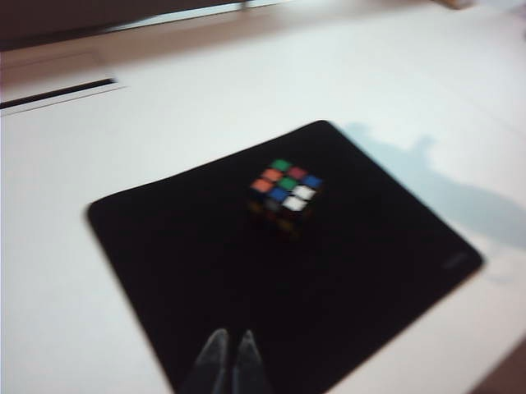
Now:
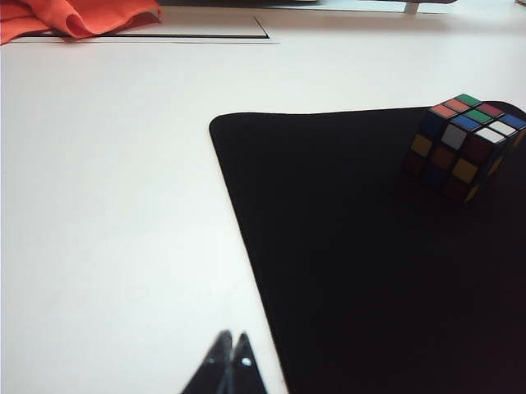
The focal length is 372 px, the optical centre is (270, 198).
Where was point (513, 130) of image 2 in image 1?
[312, 192]
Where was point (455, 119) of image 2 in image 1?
[270, 192]
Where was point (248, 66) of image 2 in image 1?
[103, 127]
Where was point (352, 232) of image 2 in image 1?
[214, 295]
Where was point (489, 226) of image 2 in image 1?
[307, 256]
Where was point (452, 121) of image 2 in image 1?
[267, 195]
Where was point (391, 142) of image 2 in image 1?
[237, 192]
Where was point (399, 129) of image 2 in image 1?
[243, 175]
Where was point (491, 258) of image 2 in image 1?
[307, 285]
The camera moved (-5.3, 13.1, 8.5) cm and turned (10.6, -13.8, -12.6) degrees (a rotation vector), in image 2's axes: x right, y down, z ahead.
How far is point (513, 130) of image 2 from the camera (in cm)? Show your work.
Same point in image 1: (312, 192)
Lens distortion: small
Without the rotation = (312, 192) rotated by (-10.6, 13.8, 12.6) degrees = (401, 283)
Parallax in y = 283 - 130 = 153 px
Pixels from centre = 283 - 198 = 85 px
Depth = (focal length * move down - pixels from centre * move ahead) / parallax = (372 * 13.1 - 85 * 8.5) / 153 = (4873.2 - 722.5) / 153 = 4150.7 / 153 = 27.1 cm
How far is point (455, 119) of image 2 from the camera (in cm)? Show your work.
Same point in image 1: (270, 192)
Lens distortion: small
Without the rotation = (270, 192) rotated by (-10.6, 13.8, 12.6) degrees = (355, 272)
Parallax in y = 272 - 119 = 153 px
Pixels from centre = 272 - 198 = 74 px
Depth = (focal length * move down - pixels from centre * move ahead) / parallax = (372 * 13.1 - 74 * 8.5) / 153 = (4873.2 - 629) / 153 = 4244.2 / 153 = 27.7 cm
